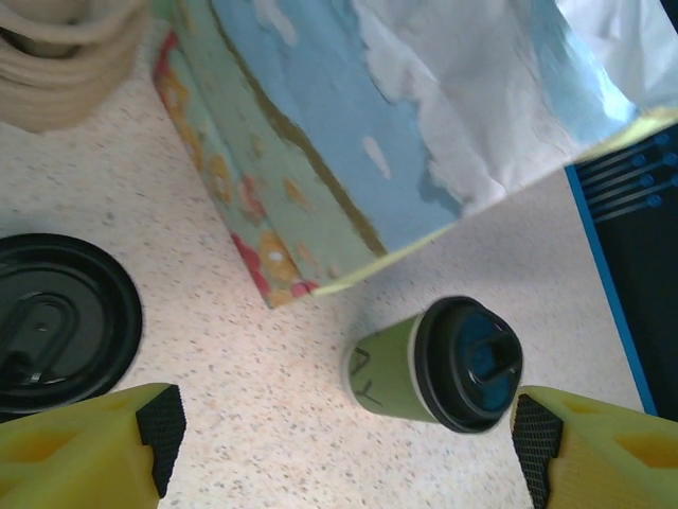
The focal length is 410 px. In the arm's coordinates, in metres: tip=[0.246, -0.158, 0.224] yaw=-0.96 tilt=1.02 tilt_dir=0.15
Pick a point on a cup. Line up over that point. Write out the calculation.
Cup: pixel (446, 366)
Going straight down, the gripper lands at: (145, 417)
Offset right in the picture ≈ 0.140 m
Offset up in the picture ≈ 0.030 m
Picture right, in the arm's axes = (cos(yaw), sin(yaw)) = (cos(-0.96), sin(-0.96)) = (0.574, -0.819)
Picture up, in the arm's axes = (-sin(yaw), cos(yaw)) = (0.819, 0.574)
Move = offset right · picture right + offset up · picture up = 0.140 · (0.574, -0.819) + 0.030 · (0.819, 0.574) = (0.105, -0.097) m
Goal = tip + move = (0.246, -0.158) + (0.105, -0.097) = (0.351, -0.255) m
Length of the move = √(0.105² + (-0.097)²) = 0.143 m
Lined up already (within 0.02 m)? 0.143 ≥ 0.02, so no
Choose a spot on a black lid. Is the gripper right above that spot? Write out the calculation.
Black lid: pixel (467, 350)
Going straight down, the gripper lands at: (145, 417)
Offset right in the picture ≈ 0.157 m
Offset up in the picture ≈ 0.041 m
Picture right, in the arm's axes = (cos(yaw), sin(yaw)) = (cos(-0.96), sin(-0.96)) = (0.574, -0.819)
Picture up, in the arm's axes = (-sin(yaw), cos(yaw)) = (0.819, 0.574)
Move = offset right · picture right + offset up · picture up = 0.157 · (0.574, -0.819) + 0.041 · (0.819, 0.574) = (0.124, -0.105) m
Goal = tip + move = (0.246, -0.158) + (0.124, -0.105) = (0.370, -0.263) m
Length of the move = √(0.124² + (-0.105)²) = 0.162 m
Lined up (within 0.02 m)? 0.162 ≥ 0.02, so no
